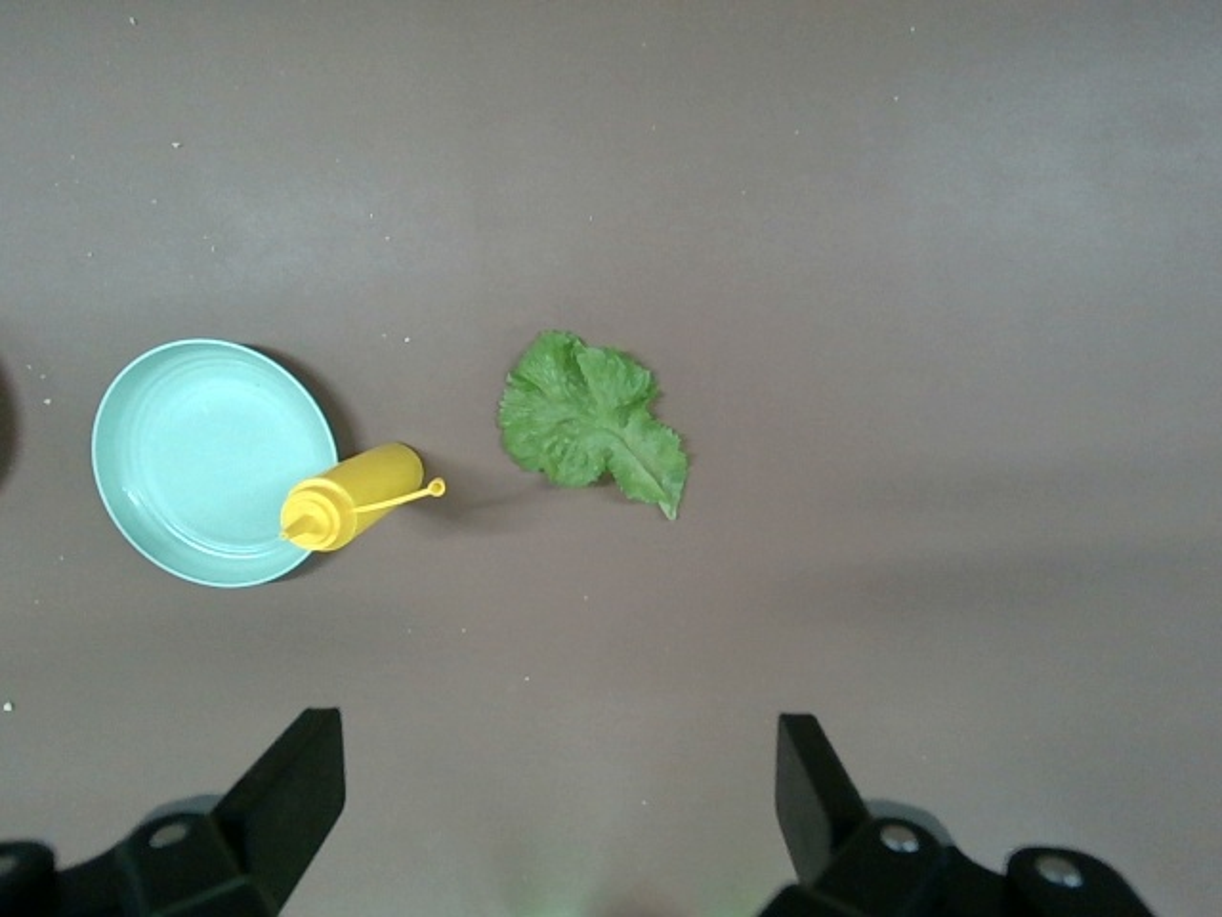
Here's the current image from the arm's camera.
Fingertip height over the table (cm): 42
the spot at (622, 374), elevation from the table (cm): 2
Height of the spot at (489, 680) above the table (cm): 0
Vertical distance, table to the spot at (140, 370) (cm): 2
